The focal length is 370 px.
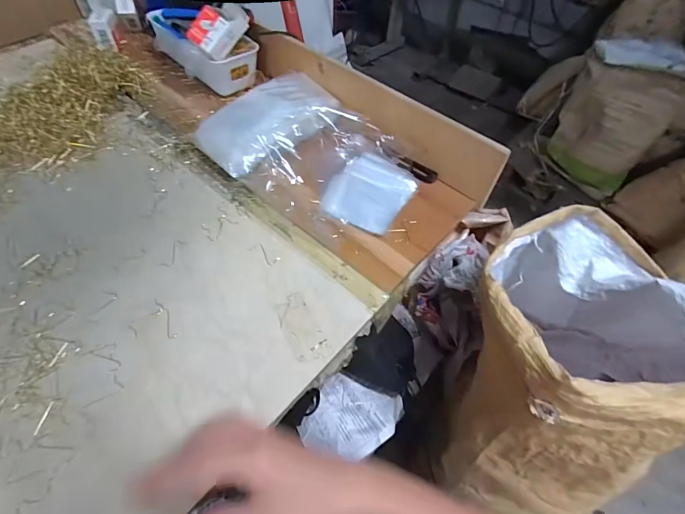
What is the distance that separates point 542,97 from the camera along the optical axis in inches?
68.89

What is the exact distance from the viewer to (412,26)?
242.9 centimetres

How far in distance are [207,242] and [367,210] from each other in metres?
0.201

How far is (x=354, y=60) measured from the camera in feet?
7.882

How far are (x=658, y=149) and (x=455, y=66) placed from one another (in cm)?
130.4

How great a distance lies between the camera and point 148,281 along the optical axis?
399 millimetres

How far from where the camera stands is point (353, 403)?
1.967 ft

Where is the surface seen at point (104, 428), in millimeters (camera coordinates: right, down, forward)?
(-205, 148, 316)

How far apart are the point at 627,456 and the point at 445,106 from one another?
81.06 inches

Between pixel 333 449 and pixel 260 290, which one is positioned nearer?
pixel 260 290

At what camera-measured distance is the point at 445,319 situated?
0.656m

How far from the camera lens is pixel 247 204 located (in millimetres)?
473

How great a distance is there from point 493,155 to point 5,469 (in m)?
0.564

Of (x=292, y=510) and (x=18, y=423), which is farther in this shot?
(x=18, y=423)

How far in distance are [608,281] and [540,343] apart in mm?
300

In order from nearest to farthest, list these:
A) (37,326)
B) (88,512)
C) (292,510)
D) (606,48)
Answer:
1. (292,510)
2. (88,512)
3. (37,326)
4. (606,48)

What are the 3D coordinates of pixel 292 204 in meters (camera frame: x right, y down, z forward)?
(-0.064, -0.067, 0.469)

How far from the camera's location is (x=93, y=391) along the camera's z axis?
0.334 m

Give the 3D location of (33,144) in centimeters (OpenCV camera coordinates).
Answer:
(-42.7, -15.6, 50.6)

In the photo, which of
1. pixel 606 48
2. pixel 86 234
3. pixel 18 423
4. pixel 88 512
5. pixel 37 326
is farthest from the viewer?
pixel 606 48

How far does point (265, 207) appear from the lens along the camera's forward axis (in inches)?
18.53

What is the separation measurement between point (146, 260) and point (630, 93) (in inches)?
64.14

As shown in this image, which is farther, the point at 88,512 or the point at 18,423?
the point at 18,423
